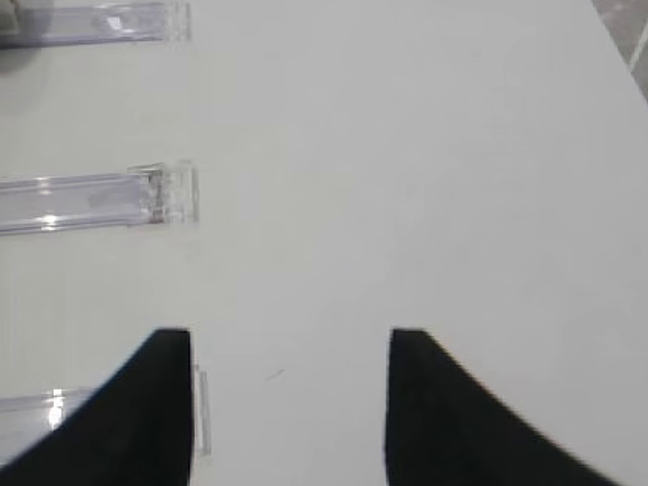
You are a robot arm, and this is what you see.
300 millimeters: is the point at (192, 51) farther than that from the camera?
Options: No | Yes

Yes

Depth to the point at (382, 350), please.
Options: 583 millimeters | 354 millimeters

354 millimeters

Which has more distance from the camera: the point at (117, 385) or the point at (595, 356)?
Options: the point at (595, 356) | the point at (117, 385)

the point at (595, 356)

What's the distance from my viewpoint to the point at (507, 400)?
Options: 687 millimeters | 342 millimeters

342 millimeters

What's the distance from my viewpoint to the point at (284, 164)?
Options: 418 millimeters | 1126 millimeters | 686 millimeters | 255 millimeters

418 millimeters

From the camera, how far is the point at (385, 46)?
Options: 479 millimeters | 253 millimeters

479 millimeters

